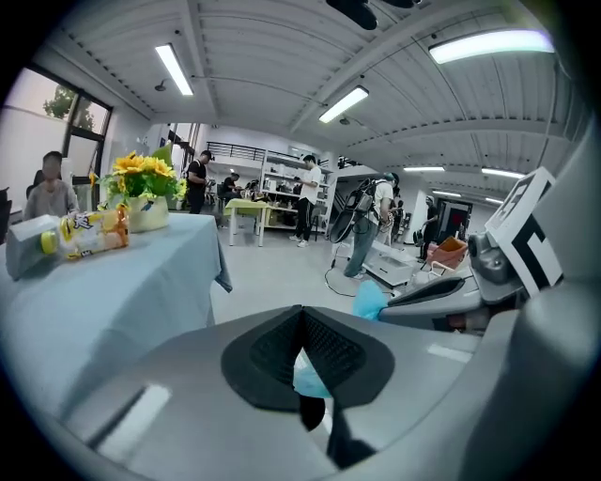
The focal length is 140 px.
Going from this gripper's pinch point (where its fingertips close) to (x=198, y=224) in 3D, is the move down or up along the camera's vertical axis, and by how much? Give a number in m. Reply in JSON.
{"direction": "up", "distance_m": 0.090}

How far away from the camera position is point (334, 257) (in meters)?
2.46

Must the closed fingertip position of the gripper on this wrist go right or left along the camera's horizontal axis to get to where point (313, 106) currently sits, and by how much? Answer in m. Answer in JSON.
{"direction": "right", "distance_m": 0.263}

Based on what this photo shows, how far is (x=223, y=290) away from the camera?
1.18 m

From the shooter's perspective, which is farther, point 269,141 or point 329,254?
point 269,141

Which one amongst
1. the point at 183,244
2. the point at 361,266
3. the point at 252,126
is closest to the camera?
the point at 183,244

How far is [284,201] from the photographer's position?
359.4 centimetres

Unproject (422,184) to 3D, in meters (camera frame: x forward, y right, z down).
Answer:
(4.257, 4.772, -2.023)

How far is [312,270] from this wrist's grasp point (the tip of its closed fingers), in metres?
1.84

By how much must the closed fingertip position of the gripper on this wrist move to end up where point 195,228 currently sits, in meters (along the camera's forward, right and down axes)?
(0.199, -0.265, -0.074)

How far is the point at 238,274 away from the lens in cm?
148.6

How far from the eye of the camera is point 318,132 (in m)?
3.39

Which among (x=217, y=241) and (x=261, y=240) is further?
(x=261, y=240)

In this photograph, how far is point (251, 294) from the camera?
1221mm

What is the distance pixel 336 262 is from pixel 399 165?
4612 millimetres

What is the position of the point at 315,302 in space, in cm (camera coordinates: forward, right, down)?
(125.4, 16.4, 62.3)

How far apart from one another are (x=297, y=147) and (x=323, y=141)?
163.2cm

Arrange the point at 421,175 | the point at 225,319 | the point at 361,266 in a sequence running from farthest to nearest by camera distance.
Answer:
the point at 421,175
the point at 361,266
the point at 225,319

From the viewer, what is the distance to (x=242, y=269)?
5.321 ft

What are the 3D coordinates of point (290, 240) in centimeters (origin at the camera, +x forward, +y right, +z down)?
(307.2, -17.2, 8.9)

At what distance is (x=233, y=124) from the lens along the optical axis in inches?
110.58

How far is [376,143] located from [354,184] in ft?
8.85

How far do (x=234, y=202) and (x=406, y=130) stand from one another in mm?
3691

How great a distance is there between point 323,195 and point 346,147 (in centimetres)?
185.2

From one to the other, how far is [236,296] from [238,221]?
2246 millimetres

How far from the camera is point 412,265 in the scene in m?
1.68

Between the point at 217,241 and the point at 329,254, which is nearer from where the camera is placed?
the point at 217,241
